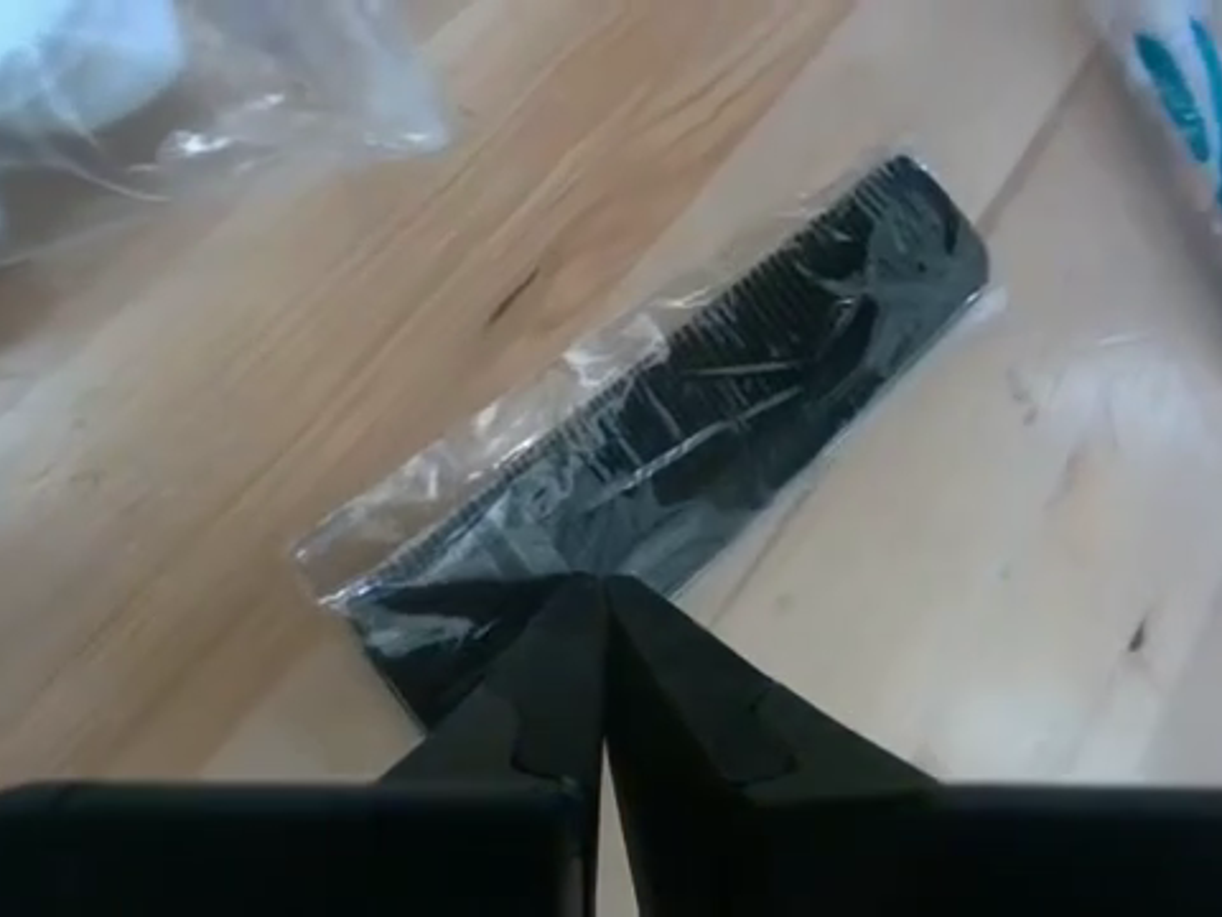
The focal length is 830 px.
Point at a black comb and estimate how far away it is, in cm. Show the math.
Position in the image: (640, 485)
Endpoints: (621, 380), (740, 530)
Size in the image = √((740 - 621)² + (530 - 380)²) = 191 px
Actual size ≈ 2.9 cm
Depth = focal length × actual size / size in the image = 830 × 2.9 / 191 = 12.6 cm
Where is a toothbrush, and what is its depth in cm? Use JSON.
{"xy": [1177, 62], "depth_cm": 16.3}
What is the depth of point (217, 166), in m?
0.10
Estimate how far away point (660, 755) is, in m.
0.07
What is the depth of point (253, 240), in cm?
10.6
